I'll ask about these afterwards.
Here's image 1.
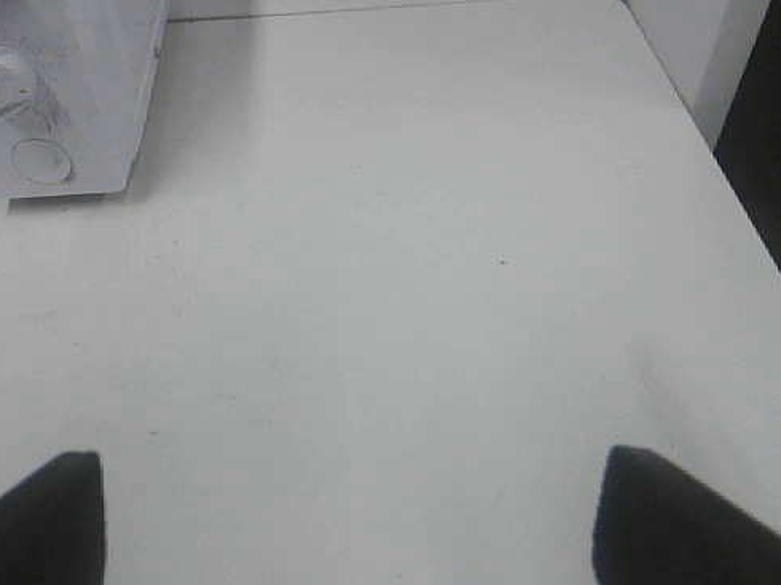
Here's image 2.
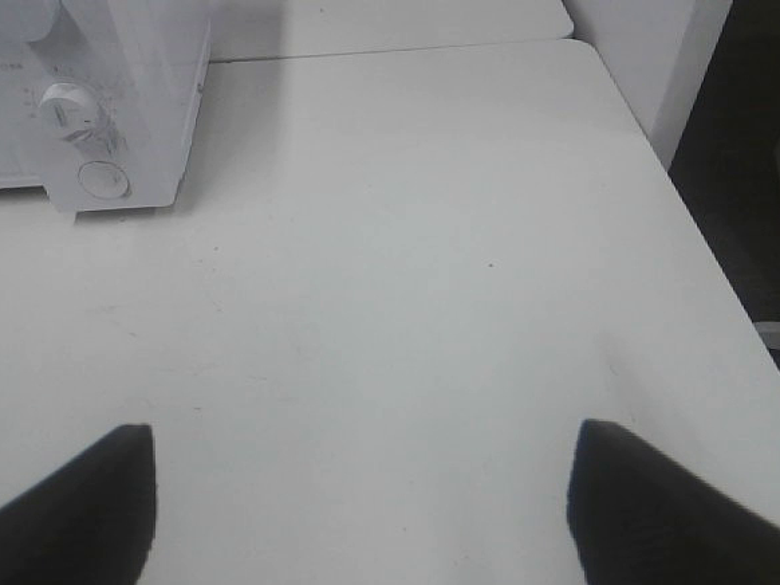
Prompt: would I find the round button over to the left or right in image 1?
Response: left

